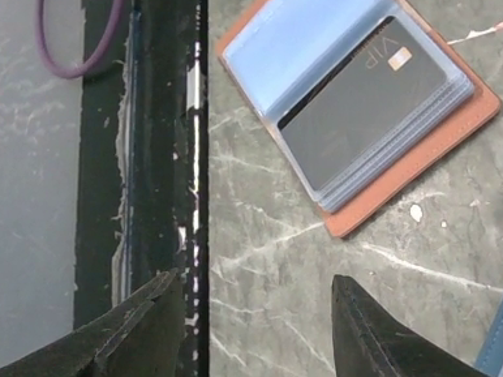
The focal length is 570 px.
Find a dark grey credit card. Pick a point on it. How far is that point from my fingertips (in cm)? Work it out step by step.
Where the fingertips would meet: at (252, 289), depth ≈ 14.9 cm
Dark grey credit card: at (377, 86), depth ≈ 28.7 cm
Forward = object depth - fingertip depth = 28.7 - 14.9 = 13.8 cm
Right of the fingertips ≈ 5.8 cm
Down from the fingertips ≈ -8.5 cm
Total distance = √(forward² + right² + down²) = √(13.8² + 5.8² + (-8.5)²) = 17.2 cm
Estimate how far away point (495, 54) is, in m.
0.271
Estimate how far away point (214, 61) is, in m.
0.375
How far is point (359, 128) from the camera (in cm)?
28.8
